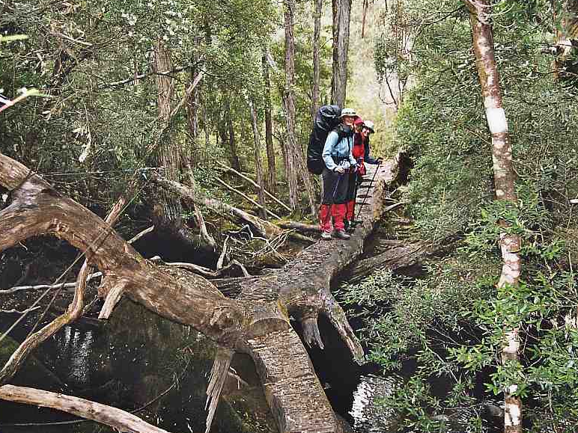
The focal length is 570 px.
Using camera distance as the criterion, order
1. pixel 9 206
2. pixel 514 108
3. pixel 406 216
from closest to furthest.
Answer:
pixel 9 206
pixel 514 108
pixel 406 216

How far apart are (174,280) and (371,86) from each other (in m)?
16.1

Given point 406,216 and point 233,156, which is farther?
point 233,156

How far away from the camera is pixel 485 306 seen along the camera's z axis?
4.03m

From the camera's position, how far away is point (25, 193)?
4.79 meters

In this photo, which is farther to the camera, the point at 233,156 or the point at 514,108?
the point at 233,156

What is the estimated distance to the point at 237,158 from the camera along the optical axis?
61.8ft

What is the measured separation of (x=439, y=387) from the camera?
7.77 metres

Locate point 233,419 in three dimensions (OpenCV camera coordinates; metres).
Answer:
(-0.62, 2.31, 6.56)

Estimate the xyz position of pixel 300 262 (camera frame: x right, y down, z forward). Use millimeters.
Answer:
(173, 669, 8403)

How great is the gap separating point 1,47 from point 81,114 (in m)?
1.02

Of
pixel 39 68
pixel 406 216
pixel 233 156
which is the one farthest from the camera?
pixel 233 156

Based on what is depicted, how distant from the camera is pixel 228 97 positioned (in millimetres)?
12064

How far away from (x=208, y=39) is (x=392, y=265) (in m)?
4.66

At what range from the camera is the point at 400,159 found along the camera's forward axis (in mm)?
13553

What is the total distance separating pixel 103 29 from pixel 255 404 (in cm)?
479

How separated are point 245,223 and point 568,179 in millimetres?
6675

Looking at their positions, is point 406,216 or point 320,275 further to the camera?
point 406,216

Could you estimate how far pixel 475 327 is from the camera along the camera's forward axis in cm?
850

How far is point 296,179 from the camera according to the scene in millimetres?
13566

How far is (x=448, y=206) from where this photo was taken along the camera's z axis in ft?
22.8

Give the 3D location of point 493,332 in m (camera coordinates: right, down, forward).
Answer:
(1.48, 0.84, 4.08)

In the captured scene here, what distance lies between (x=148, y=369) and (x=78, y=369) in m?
0.90
